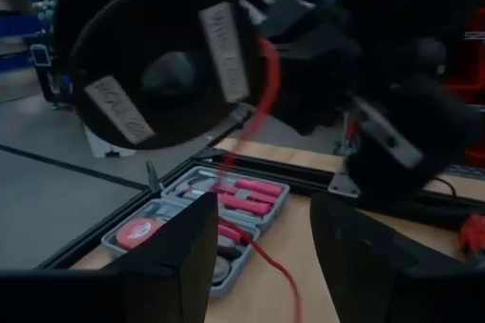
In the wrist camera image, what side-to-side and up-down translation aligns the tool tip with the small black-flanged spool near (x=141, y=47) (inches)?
Left by 1.5 inches and up by 2.1 inches
